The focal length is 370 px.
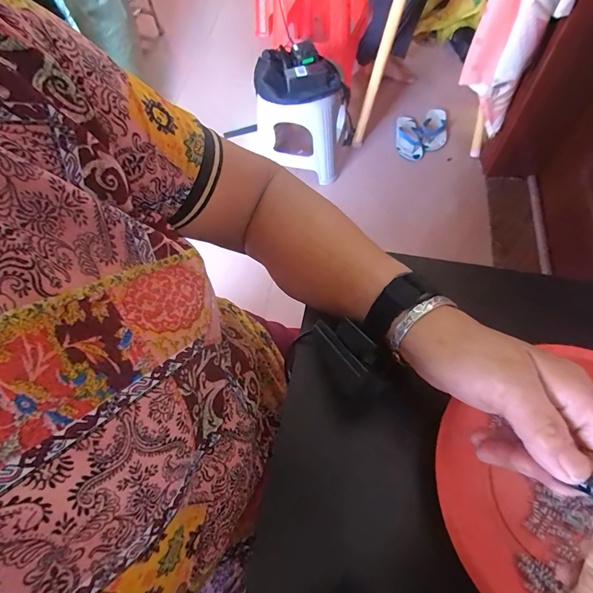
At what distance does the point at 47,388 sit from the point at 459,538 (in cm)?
25.5

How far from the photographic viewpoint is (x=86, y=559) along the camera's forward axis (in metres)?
0.176

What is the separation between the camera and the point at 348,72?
1778mm

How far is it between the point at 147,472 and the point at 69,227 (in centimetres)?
14.4

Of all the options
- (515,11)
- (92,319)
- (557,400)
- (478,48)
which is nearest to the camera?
(557,400)

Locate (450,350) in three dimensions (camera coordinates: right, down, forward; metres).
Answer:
(0.086, 0.030, 0.207)

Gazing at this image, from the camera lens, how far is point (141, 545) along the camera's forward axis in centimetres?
19.7

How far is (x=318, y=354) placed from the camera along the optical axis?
33.6cm

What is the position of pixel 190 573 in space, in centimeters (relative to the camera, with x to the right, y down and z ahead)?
(-7.1, 18.8, 24.9)

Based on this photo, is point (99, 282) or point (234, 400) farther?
point (234, 400)

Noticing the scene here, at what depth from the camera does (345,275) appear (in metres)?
0.278

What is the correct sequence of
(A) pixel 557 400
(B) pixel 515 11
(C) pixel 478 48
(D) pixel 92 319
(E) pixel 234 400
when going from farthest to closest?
1. (C) pixel 478 48
2. (B) pixel 515 11
3. (E) pixel 234 400
4. (D) pixel 92 319
5. (A) pixel 557 400

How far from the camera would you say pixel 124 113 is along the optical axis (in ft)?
0.773

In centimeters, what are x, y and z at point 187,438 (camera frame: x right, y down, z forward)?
(-7.1, 9.3, 24.0)

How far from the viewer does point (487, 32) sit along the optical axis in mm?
1072

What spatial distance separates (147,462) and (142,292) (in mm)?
101

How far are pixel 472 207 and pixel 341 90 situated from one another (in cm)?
65.1

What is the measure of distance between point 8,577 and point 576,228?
1642mm

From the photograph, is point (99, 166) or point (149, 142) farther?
point (149, 142)

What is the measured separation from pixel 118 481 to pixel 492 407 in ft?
0.656

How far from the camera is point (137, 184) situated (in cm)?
25.6

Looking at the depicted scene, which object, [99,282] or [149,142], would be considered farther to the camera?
[149,142]

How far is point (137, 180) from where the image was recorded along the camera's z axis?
10.04 inches
